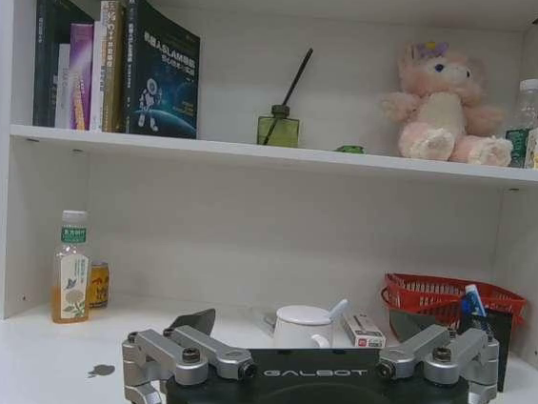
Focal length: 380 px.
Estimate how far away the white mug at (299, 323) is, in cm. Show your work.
Actual span ≈ 8.4 cm
Opposite edges: (275, 323), (335, 323)
Apparent span = 335 - 275 = 60 px
Distance = focal length · actual span / apparent span = 380 · 8.4 / 60 = 53.2 cm
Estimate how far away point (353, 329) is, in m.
0.72
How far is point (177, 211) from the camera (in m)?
0.86
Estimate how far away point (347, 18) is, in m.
0.80
